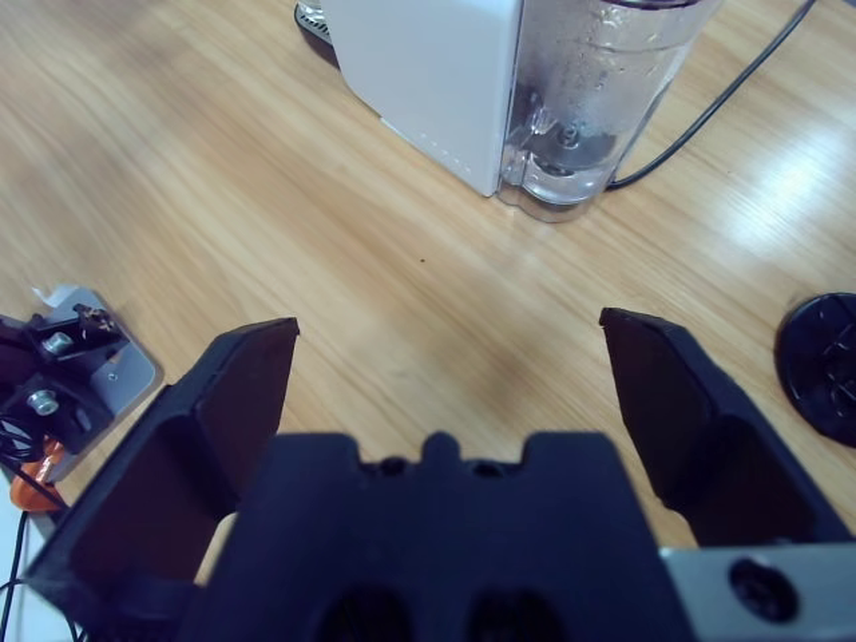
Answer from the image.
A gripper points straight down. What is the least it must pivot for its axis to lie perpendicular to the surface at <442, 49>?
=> 89 degrees
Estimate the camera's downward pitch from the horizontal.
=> 71 degrees
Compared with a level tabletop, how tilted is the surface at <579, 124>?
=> 89 degrees
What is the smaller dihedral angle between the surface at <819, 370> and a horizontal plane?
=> 10 degrees
